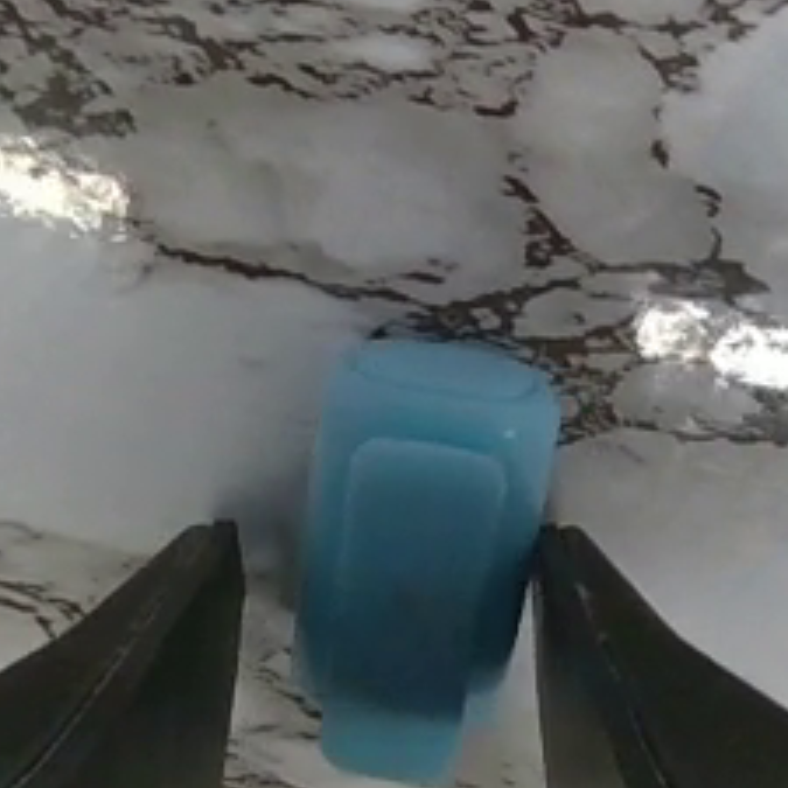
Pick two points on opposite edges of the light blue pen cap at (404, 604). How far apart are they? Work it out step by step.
True size: about 4.7 cm
Endpoints: (371, 771), (456, 345)
Apparent size = sqrt((456 - 371)^2 + (771 - 345)^2) = 434 px
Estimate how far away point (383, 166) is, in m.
0.13
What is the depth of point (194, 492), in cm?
14.8
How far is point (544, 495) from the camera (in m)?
0.14
